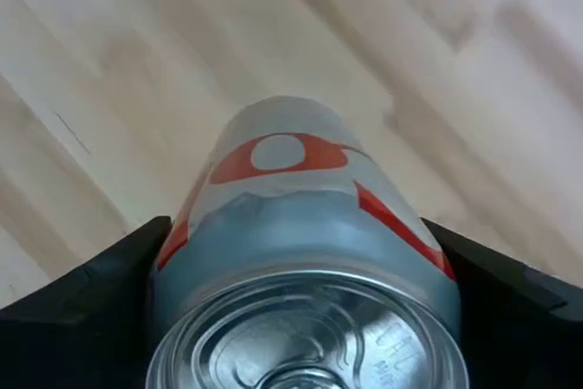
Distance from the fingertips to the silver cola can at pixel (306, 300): 4.5 centimetres.
